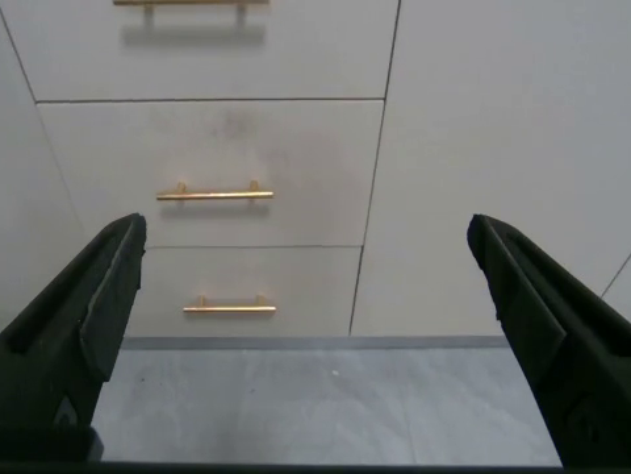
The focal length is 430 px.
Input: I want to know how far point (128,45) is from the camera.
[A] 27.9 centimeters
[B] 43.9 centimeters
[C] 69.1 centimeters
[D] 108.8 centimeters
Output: B
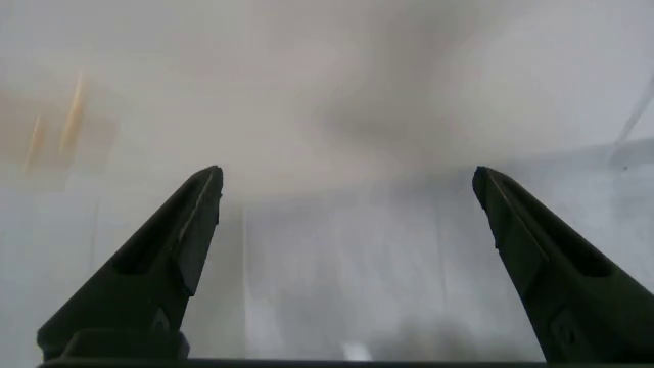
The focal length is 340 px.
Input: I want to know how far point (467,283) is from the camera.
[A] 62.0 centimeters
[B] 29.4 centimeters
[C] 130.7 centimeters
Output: A
